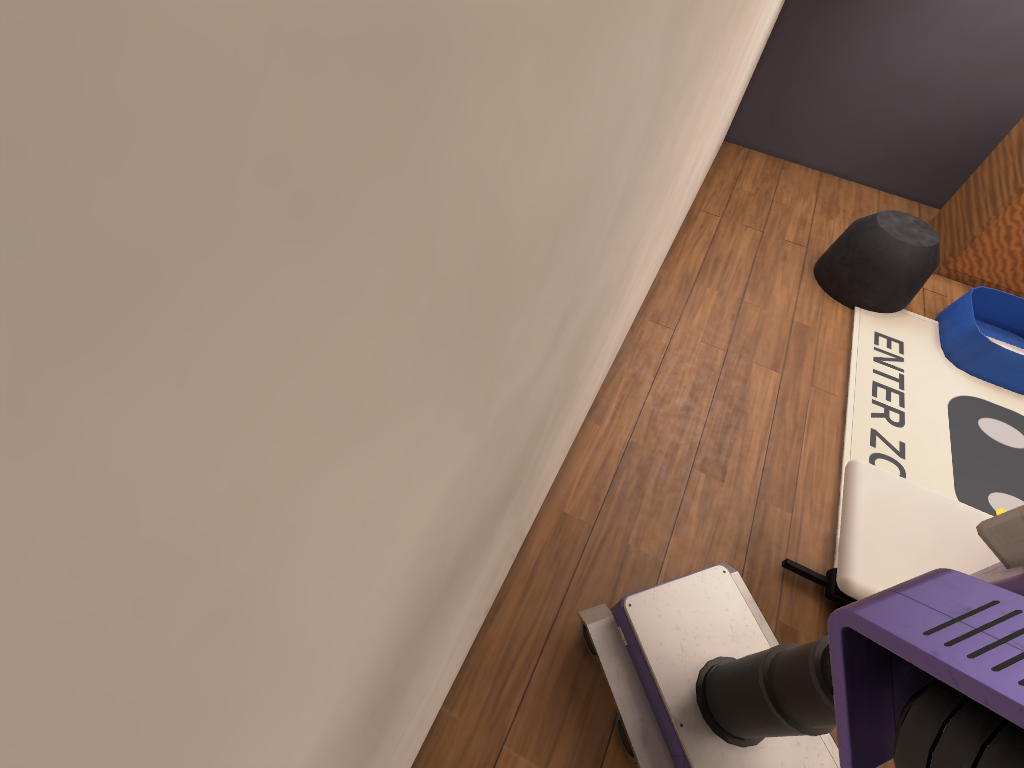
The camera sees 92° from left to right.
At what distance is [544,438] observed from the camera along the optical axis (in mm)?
952

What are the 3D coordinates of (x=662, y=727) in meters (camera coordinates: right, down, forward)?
(0.410, 0.935, 1.354)

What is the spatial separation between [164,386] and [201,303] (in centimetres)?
2.1

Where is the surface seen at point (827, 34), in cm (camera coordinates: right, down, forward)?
(206.3, -228.5, 325.2)

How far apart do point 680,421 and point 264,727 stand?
2164 mm

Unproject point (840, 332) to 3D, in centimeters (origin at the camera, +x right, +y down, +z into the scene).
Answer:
(178.7, -28.0, 270.5)

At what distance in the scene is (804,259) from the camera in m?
3.08

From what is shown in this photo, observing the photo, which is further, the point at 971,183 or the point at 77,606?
the point at 971,183

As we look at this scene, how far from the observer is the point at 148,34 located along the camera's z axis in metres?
0.08

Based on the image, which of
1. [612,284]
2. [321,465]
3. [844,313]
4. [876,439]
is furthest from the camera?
[844,313]

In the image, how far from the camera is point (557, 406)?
0.92 m

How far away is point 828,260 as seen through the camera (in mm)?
2889

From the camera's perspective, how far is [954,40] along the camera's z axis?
301.4 cm

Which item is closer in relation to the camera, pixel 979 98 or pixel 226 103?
pixel 226 103

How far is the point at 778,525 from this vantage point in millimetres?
1971

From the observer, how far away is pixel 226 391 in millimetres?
133

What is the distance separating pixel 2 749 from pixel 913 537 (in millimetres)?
1923

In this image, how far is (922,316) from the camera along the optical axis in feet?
9.24

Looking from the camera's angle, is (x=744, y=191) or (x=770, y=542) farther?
(x=744, y=191)

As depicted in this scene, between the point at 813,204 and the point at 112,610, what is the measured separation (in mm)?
4246

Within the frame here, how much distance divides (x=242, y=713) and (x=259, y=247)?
0.725 ft

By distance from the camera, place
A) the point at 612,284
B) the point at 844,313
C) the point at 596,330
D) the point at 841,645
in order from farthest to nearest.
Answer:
the point at 844,313 > the point at 596,330 > the point at 612,284 > the point at 841,645

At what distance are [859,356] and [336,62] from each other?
10.041 feet
